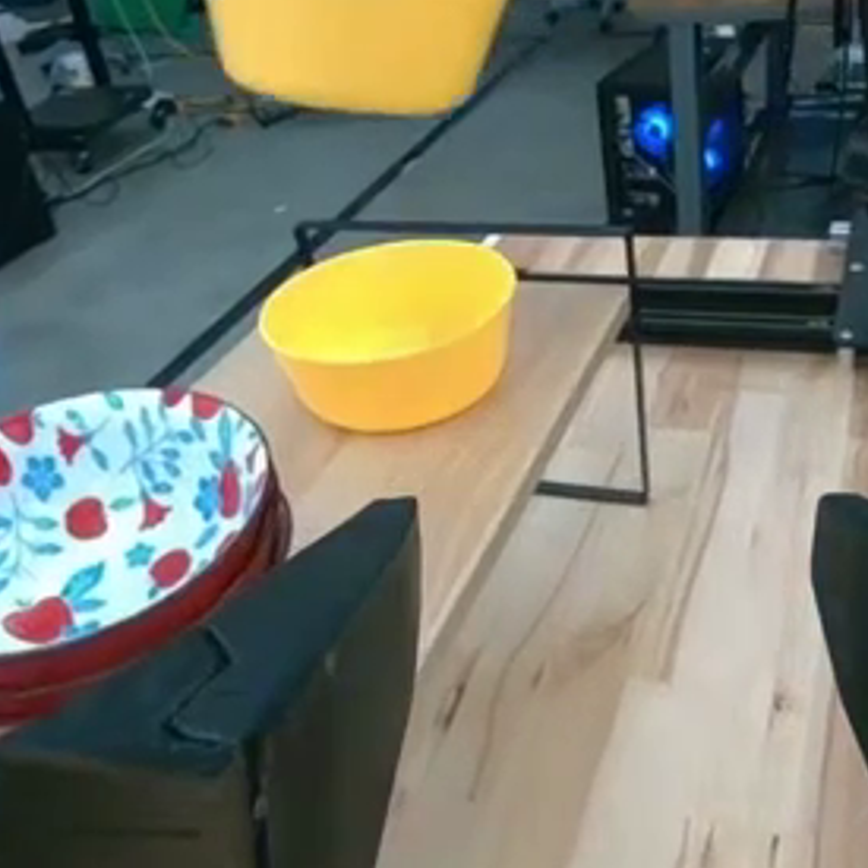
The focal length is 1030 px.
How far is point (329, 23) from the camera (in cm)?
36.5
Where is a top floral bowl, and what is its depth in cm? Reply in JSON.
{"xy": [26, 553], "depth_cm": 33.7}
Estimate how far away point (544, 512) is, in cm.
63.2
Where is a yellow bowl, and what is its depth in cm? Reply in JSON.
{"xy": [389, 317], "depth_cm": 49.0}
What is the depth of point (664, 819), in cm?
44.2
